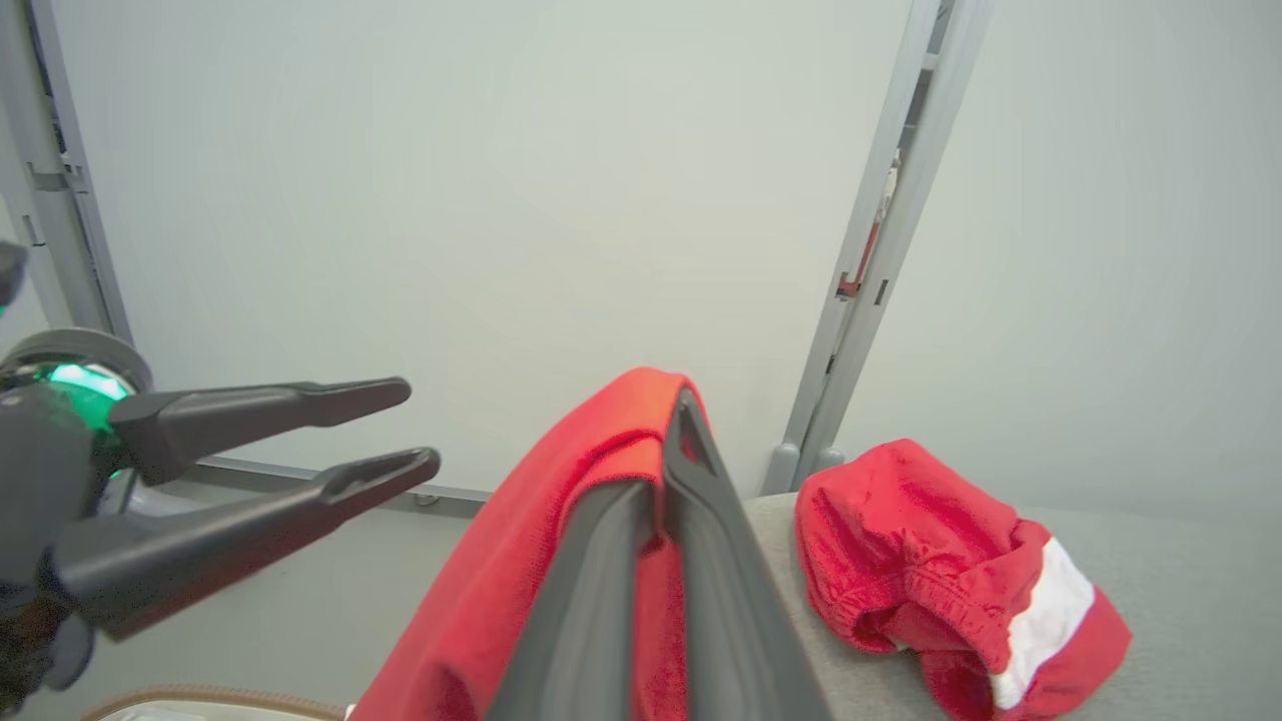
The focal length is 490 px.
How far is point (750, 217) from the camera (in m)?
0.602
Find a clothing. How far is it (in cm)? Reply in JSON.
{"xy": [945, 579], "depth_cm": 24.9}
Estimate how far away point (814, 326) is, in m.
0.660
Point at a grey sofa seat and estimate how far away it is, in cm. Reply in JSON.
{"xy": [1186, 574], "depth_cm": 37.5}
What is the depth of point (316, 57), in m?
0.524
